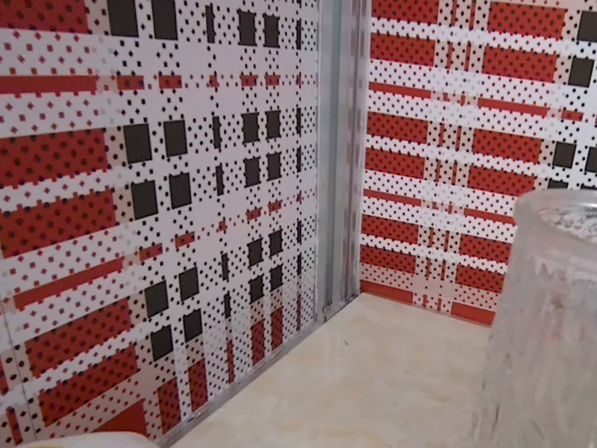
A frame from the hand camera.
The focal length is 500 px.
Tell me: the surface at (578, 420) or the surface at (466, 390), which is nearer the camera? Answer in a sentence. Of the surface at (578, 420) and the surface at (466, 390), the shallower in depth is the surface at (578, 420).
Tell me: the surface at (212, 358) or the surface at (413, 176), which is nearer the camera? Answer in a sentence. Of the surface at (212, 358) and the surface at (413, 176), the shallower in depth is the surface at (212, 358).
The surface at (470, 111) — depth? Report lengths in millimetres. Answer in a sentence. The distance from the camera to the surface at (470, 111) is 478 mm.
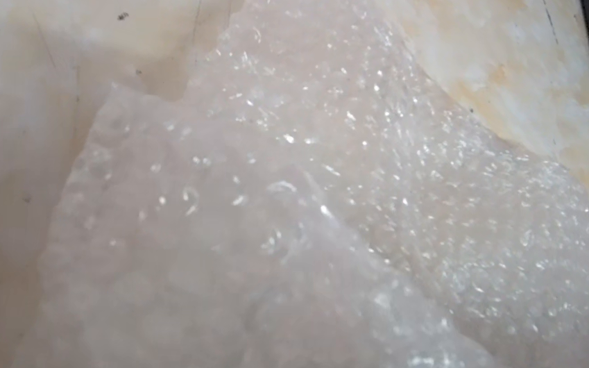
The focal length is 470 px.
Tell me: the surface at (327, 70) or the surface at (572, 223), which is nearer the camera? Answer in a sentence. Of the surface at (327, 70) and the surface at (572, 223), the shallower in depth is the surface at (327, 70).
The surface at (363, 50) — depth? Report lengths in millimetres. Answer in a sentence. The distance from the camera to the surface at (363, 50) is 215 mm.
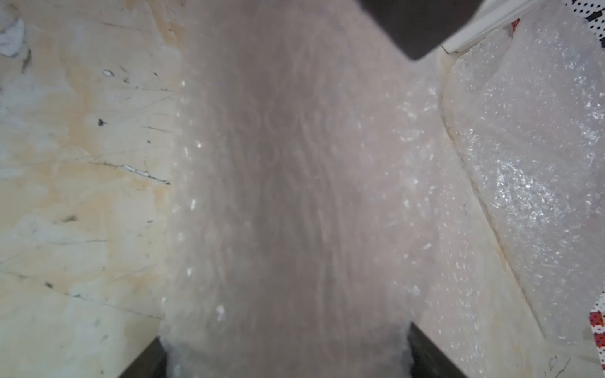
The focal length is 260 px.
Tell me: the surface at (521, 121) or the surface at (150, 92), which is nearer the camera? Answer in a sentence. Of the surface at (521, 121) and the surface at (150, 92), the shallower in depth is the surface at (150, 92).
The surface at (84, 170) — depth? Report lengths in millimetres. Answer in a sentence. The distance from the camera to the surface at (84, 170) is 103 mm.
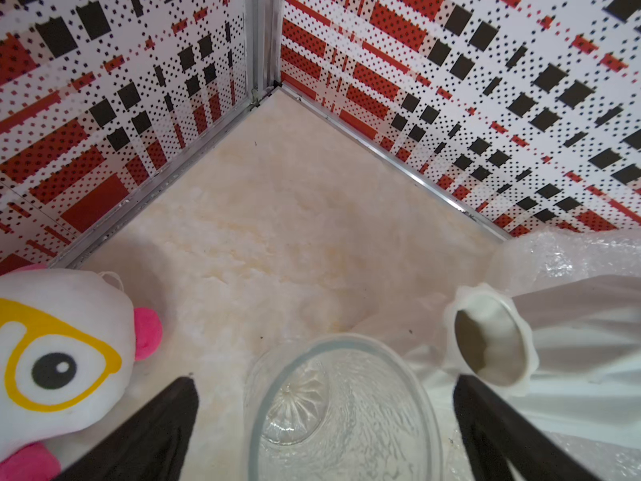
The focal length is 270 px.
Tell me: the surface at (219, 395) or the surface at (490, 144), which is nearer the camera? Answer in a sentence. Of the surface at (219, 395) and the surface at (490, 144), the shallower in depth is the surface at (219, 395).
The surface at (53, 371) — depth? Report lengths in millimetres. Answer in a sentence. The distance from the camera to the surface at (53, 371) is 171 mm.
